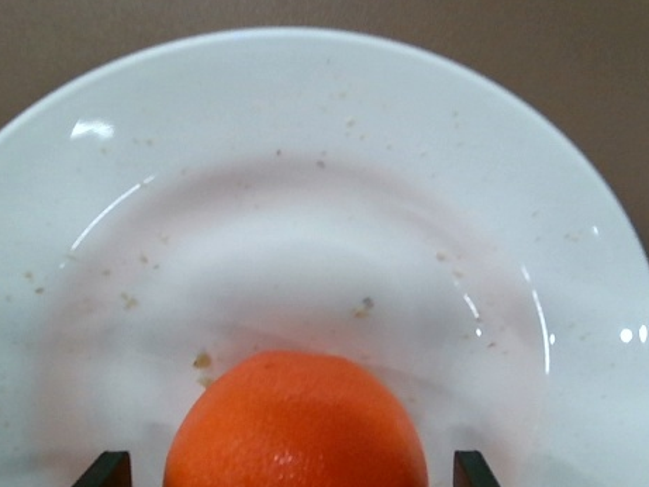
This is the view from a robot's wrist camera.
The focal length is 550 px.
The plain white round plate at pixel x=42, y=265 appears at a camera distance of 0.155 metres.
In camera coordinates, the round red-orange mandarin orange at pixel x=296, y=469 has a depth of 0.123 metres.
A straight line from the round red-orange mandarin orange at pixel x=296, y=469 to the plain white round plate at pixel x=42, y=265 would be 0.093 metres long.
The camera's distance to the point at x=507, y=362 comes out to 0.170 metres.
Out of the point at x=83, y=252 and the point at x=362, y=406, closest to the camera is the point at x=362, y=406.
